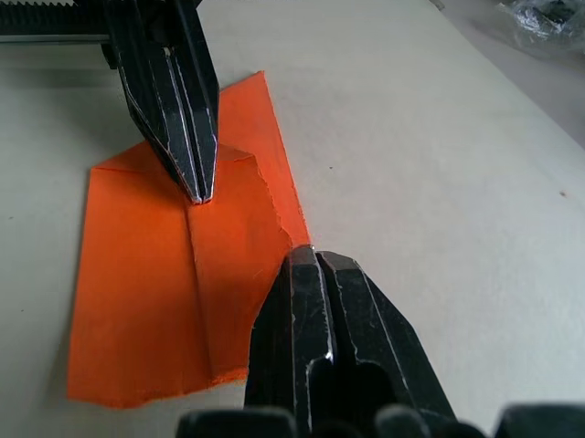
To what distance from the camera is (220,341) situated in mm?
97

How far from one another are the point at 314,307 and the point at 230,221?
0.203 ft

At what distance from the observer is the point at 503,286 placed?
0.454ft

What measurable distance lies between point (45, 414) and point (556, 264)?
0.19 metres

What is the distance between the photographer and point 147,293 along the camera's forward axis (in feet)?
0.33

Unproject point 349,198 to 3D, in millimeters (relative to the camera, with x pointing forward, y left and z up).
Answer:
(143, -22, 7)

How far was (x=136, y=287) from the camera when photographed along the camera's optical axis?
101 mm

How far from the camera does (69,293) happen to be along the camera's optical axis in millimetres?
97

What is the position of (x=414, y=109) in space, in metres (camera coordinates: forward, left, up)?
(0.195, -0.066, 0.059)

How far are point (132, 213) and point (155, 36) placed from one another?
0.207 ft

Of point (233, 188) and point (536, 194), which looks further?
point (536, 194)

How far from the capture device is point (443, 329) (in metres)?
0.12

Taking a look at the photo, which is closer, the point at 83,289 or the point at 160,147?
the point at 83,289

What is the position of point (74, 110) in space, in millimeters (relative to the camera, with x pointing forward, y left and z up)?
(136, 84, 41)

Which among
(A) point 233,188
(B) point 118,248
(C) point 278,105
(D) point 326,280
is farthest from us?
(C) point 278,105

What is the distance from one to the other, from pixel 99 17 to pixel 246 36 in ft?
0.29

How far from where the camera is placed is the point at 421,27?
0.27 meters

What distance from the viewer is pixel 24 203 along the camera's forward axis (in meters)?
0.11

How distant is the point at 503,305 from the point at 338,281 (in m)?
0.09

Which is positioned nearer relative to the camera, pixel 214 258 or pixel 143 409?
pixel 143 409

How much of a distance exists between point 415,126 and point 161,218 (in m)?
0.14

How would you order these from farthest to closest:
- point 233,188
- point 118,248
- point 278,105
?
point 278,105, point 233,188, point 118,248

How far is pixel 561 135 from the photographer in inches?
8.84
